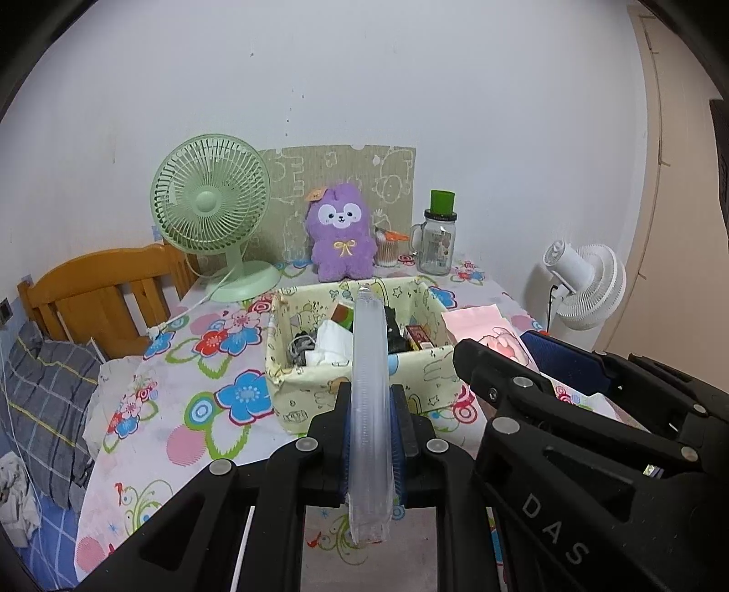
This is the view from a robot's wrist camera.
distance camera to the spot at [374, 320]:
0.122 m
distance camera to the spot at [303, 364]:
0.340 m
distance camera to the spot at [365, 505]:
0.075 m
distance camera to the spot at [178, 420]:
0.274 m
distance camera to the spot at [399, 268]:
0.644 m
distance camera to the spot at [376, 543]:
0.183 m
